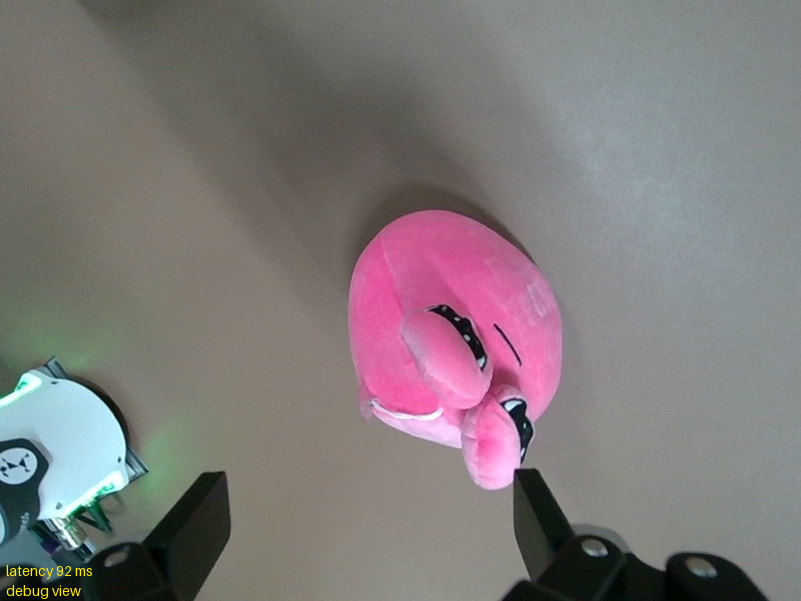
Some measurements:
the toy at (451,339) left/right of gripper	Right.
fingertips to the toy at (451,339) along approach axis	9 cm.
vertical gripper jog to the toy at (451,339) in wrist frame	Up: 3 cm.
